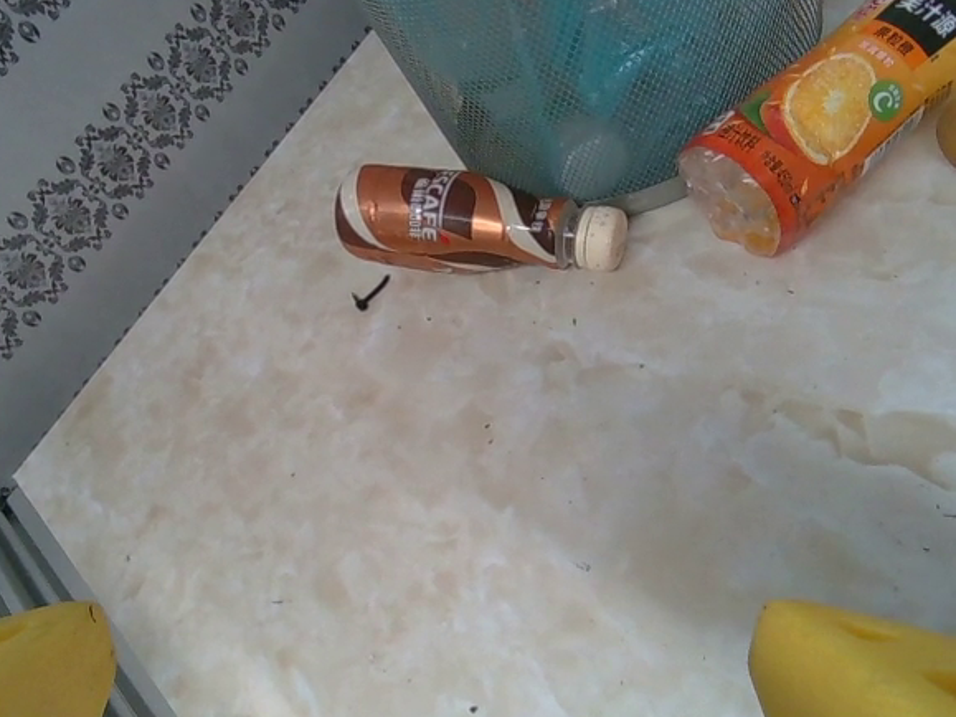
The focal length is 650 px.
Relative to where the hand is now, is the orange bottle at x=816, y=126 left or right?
right
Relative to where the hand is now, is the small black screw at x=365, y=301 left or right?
left
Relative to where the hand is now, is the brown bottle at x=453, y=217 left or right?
right
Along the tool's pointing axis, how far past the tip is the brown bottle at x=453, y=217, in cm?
28.2 centimeters
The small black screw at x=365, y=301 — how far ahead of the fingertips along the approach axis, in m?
0.334 meters
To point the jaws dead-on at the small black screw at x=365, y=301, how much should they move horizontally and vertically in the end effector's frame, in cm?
left by 3.9 centimeters and down by 6.0 centimeters
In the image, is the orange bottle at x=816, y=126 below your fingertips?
no
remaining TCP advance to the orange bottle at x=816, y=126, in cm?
21.3 centimeters
